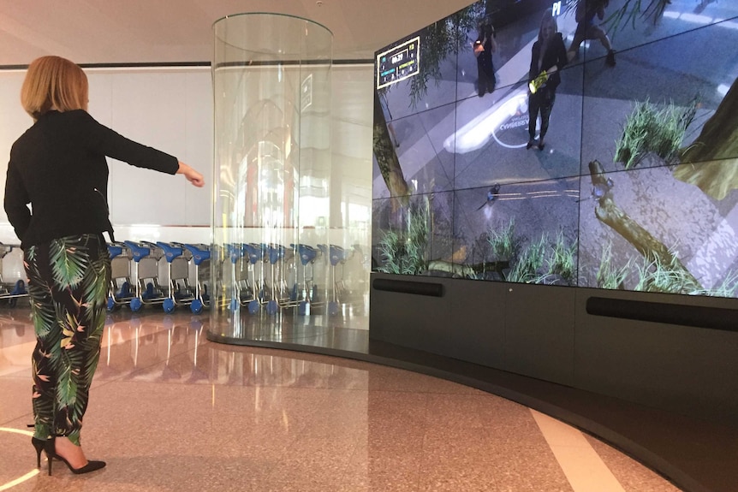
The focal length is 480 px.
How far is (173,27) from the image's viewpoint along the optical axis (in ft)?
24.7

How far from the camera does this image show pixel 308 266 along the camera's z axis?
17.5ft

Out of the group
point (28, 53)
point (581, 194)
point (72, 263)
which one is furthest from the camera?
point (28, 53)

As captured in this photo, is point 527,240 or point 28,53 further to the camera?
point 28,53

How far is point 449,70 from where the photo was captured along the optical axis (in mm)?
4031

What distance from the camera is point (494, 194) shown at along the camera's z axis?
11.9 ft

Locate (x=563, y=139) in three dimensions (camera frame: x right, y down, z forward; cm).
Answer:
(128, -70, 317)

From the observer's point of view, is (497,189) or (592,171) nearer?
(592,171)

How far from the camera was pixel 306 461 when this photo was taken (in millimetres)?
2094

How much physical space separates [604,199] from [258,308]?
3.23 meters

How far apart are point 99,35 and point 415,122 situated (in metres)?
6.40

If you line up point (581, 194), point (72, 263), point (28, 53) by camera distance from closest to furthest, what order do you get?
point (72, 263), point (581, 194), point (28, 53)

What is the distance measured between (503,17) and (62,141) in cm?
308

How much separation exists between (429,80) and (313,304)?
8.75ft

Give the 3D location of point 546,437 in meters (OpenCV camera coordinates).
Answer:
(0.89, 0.96, 2.41)

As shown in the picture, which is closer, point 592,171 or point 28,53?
point 592,171

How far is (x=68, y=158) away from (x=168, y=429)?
1.41m

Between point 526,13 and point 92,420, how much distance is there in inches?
148

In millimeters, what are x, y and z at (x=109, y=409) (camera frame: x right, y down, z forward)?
(-1471, 926, 2736)

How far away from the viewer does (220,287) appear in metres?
4.81

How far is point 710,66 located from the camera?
96.8 inches

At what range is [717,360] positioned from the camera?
93.0 inches

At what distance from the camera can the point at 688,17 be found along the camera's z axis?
8.38 feet
